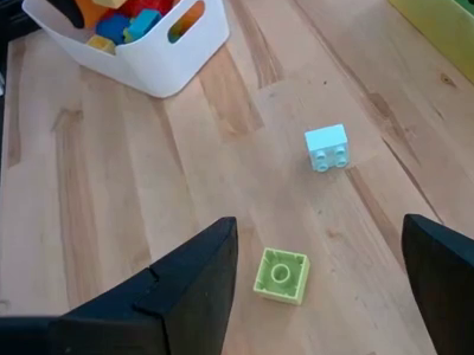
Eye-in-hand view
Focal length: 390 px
Operator: After mirroring the image left-to-right, is the white tray at pixel (158, 62) on the right or left side?
Robot: Right.
Operator: If the wrist turned the camera away from the white tray at pixel (158, 62), would it be turning left or right?
Robot: Right.
Operator: After a quarter turn to the left, which edge would the yellow tray at pixel (472, 68) be closer to, the bottom or top?
Robot: Top.
Operator: Which thirds line would the yellow tray at pixel (472, 68) have to cross the centre of the frame to reach: left or right?
Robot: Left.
